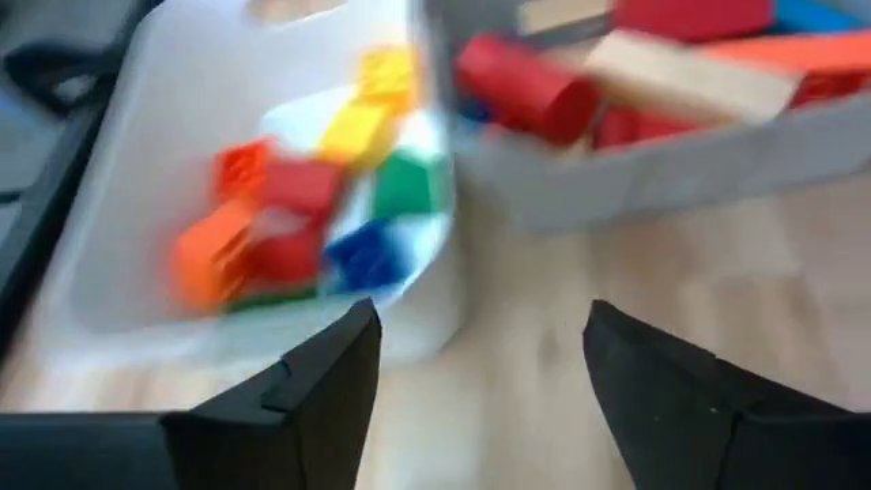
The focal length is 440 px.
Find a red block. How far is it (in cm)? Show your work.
Pixel: (304, 184)
Opposite edges: (266, 182), (341, 195)
Apparent span = sqrt((341 - 266)**2 + (195 - 182)**2) = 76 px
True span ~ 4.0 cm
Depth = focal length * true span / apparent span = 440 * 4.0 / 76 = 23.2 cm
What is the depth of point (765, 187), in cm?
18.7
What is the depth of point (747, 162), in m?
0.168
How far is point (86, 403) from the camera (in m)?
0.221
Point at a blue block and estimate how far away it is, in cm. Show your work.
Pixel: (364, 256)
Opposite edges: (337, 267), (398, 247)
Apparent span = sqrt((398 - 337)**2 + (267 - 247)**2) = 64 px
True span ~ 2.7 cm
Depth = focal length * true span / apparent span = 440 * 2.7 / 64 = 18.6 cm
